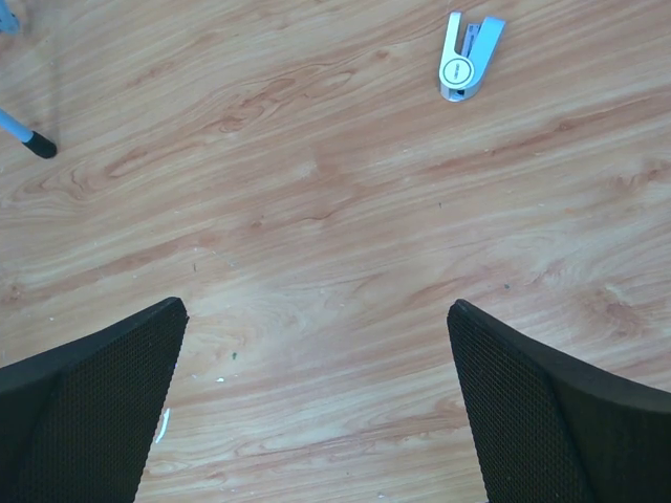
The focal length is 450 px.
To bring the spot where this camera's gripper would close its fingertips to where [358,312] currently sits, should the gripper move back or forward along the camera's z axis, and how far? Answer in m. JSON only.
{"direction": "forward", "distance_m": 0.225}

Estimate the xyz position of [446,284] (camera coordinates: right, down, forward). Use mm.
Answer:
(88, 26, 359)

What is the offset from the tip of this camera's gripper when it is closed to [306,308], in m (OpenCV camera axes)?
(-0.018, 0.030, 0.236)

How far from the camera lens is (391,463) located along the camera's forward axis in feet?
1.174

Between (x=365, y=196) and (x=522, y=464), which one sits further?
(x=365, y=196)

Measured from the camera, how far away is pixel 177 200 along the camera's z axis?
423mm

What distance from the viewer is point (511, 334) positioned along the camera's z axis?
0.360 ft

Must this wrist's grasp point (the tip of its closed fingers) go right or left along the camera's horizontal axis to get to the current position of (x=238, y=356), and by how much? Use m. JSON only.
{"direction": "left", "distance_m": 0.078}

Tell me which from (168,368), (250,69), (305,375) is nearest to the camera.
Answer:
(168,368)

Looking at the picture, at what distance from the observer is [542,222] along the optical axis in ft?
1.134

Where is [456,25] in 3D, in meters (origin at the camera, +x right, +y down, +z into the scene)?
(0.095, -0.177, 0.350)

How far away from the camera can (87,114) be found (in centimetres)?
45.6

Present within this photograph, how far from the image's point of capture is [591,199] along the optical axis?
0.339 m

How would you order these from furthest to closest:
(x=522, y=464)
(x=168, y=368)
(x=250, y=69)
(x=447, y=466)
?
(x=250, y=69) > (x=447, y=466) > (x=168, y=368) > (x=522, y=464)

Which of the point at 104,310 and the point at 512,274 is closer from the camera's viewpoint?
the point at 512,274

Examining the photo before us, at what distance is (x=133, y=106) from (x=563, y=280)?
1.379 feet

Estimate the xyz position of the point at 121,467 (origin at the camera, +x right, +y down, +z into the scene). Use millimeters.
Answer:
(-51, 52, 107)

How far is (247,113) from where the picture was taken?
0.413 m

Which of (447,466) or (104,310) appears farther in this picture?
(104,310)

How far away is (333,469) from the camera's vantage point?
1.209 ft

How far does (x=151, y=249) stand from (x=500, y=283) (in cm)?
31.3

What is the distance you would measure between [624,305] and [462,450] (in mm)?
161

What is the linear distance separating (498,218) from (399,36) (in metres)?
0.177

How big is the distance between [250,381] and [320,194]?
174 mm

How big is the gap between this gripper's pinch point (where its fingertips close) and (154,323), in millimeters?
50

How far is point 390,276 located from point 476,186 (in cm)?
9.9

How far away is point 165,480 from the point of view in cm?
40.3
